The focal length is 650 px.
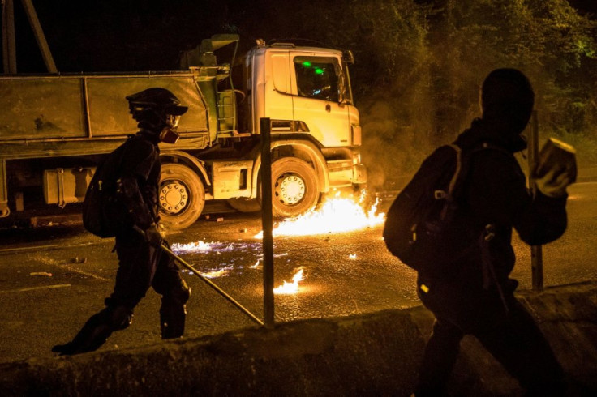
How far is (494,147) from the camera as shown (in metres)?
2.68

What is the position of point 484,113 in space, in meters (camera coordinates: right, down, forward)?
(0.81, -0.37, 2.82)

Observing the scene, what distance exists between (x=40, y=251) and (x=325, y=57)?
6.06 m

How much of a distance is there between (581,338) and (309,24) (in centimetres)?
1631

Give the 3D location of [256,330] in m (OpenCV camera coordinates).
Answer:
(-0.24, 0.77, 3.79)

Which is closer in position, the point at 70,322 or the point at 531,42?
the point at 70,322

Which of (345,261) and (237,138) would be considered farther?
(237,138)

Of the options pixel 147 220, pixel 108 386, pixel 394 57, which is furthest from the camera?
pixel 394 57

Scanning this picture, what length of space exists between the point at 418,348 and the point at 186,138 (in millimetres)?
7912

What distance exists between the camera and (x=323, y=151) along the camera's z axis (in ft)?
40.3

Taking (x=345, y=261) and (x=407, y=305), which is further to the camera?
(x=345, y=261)

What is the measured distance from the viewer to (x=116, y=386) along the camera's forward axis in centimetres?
329

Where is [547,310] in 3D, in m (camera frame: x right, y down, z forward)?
(1.63, 0.73, 4.23)

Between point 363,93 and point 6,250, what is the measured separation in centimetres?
1208

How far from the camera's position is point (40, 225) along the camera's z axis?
11.8m

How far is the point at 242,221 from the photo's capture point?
11.8 meters

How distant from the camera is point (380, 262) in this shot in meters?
7.96

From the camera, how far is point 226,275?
7562 mm

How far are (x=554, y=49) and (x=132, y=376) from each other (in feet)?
72.6

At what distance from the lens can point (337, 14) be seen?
18.8m

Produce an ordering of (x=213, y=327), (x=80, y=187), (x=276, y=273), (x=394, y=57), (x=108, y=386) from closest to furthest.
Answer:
(x=108, y=386), (x=213, y=327), (x=276, y=273), (x=80, y=187), (x=394, y=57)

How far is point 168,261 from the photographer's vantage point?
433 centimetres

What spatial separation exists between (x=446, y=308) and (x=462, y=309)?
8cm
